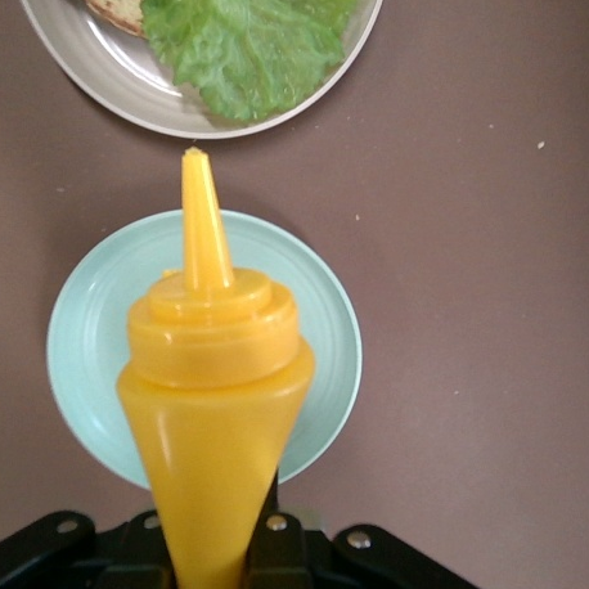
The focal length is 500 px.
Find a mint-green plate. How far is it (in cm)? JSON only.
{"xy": [86, 329], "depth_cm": 32.0}
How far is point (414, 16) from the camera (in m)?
0.29
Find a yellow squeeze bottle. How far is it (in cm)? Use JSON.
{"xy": [212, 386], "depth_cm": 10.2}
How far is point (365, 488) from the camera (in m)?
0.38
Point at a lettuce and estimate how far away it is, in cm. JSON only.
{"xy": [255, 53], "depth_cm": 26.7}
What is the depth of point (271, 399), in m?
0.10
